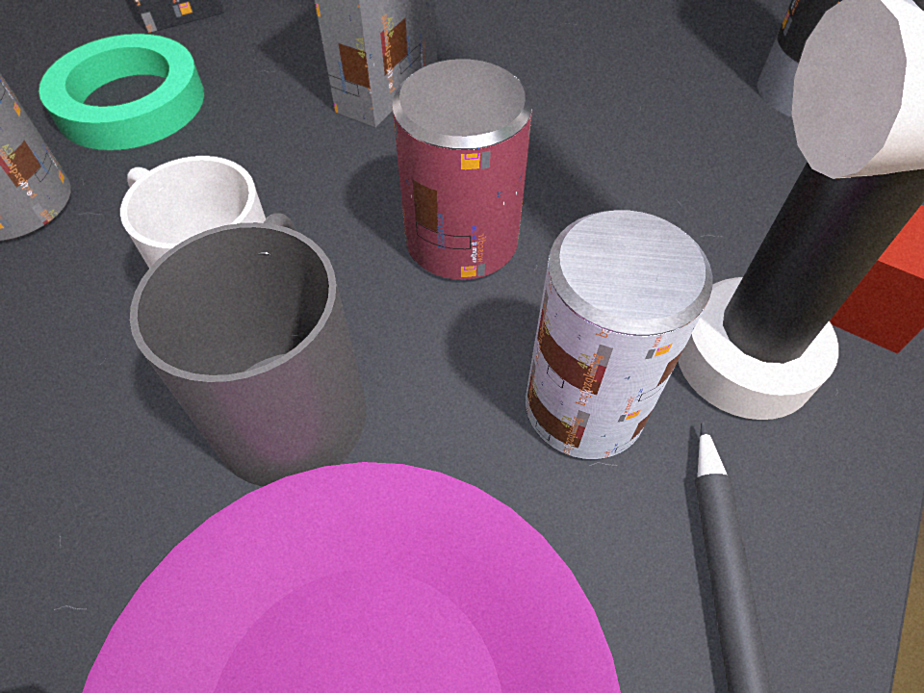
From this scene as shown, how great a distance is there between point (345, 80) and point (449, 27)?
15.2 cm

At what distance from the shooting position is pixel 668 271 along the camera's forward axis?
0.259 meters

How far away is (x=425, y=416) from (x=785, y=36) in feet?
1.286

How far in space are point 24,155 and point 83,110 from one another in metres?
0.087

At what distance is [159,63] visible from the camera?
522mm

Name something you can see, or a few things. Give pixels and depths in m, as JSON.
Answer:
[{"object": "can", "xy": [462, 166], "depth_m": 0.333}]

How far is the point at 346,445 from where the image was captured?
0.338 m

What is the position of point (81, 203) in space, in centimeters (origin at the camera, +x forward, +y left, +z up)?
(45.2, 26.4, 9.9)

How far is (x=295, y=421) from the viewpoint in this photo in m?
0.287

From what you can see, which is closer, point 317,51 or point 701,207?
point 701,207

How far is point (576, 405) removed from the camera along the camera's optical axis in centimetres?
30.0

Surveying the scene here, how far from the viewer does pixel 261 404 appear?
0.267 meters

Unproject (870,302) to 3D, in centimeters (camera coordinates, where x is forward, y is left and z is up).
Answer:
(36.9, -23.1, 2.5)

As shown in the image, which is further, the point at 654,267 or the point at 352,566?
the point at 352,566

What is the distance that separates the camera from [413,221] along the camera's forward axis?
386mm

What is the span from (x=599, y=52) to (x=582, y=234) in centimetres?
35.7

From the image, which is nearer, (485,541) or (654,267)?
(654,267)

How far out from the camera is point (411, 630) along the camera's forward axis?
0.965 feet
